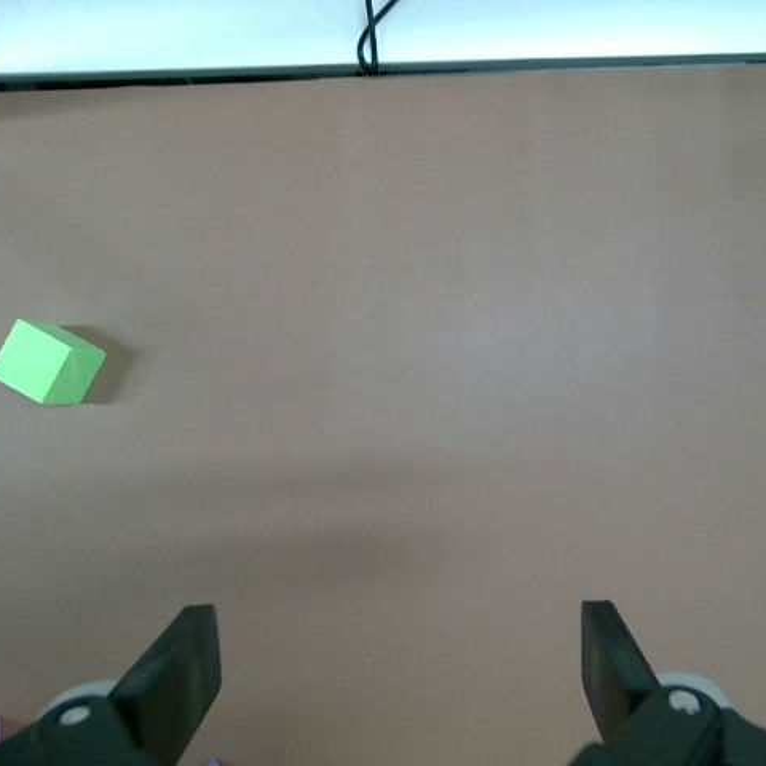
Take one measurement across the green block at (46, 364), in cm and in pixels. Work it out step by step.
True size: about 7.1 cm
Opposite edges: (29, 396), (65, 330)
Apparent size = sqrt((65 - 29)^2 + (396 - 330)^2) = 75 px
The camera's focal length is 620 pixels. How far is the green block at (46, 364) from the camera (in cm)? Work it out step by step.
Depth = focal length * true size / apparent size = 620 * 7.1 / 75 = 58.7 cm
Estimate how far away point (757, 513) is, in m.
0.641
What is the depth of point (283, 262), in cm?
64.3
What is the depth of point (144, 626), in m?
0.634
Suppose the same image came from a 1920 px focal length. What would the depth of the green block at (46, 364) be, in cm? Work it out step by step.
Depth = focal length * true size / apparent size = 1920 * 7.1 / 75 = 181.8 cm
